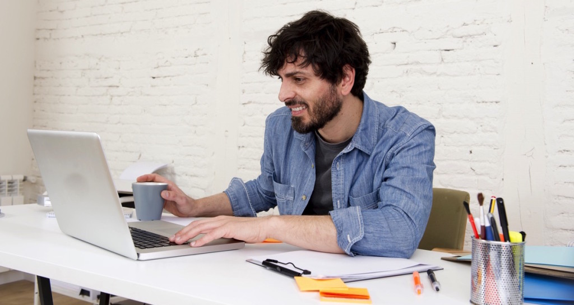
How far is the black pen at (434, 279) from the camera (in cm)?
92.5
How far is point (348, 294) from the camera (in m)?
0.814
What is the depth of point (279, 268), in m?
0.953
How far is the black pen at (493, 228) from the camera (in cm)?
80.8
